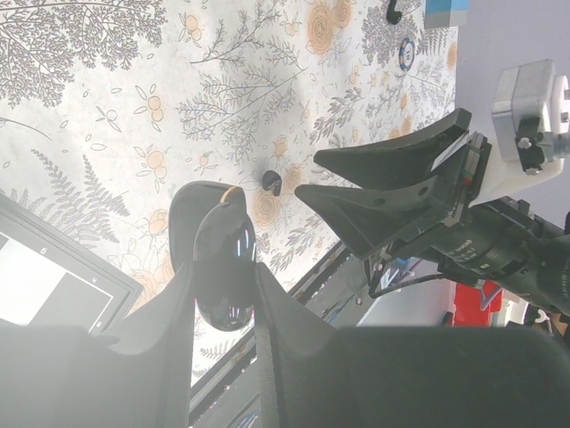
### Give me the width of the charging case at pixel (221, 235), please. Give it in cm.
2.2 centimetres.

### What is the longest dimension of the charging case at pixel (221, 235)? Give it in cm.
4.7 centimetres.

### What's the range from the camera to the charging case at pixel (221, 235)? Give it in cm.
13.1 centimetres.

